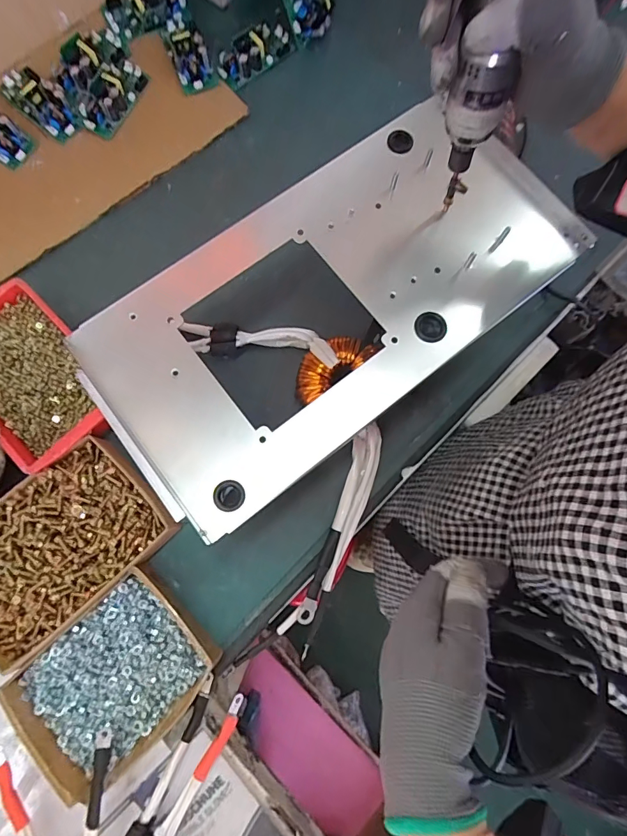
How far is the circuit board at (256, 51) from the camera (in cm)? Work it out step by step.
Opposite edges: (218, 74), (290, 29)
Physical size ≈ 12.4 cm
Size in the image = √((290 - 218)² + (74 - 29)²) = 85 px
Focal length ≈ 430 px
Depth = focal length · physical size / size in the image = 430 · 12.4 / 85 = 62.7 cm
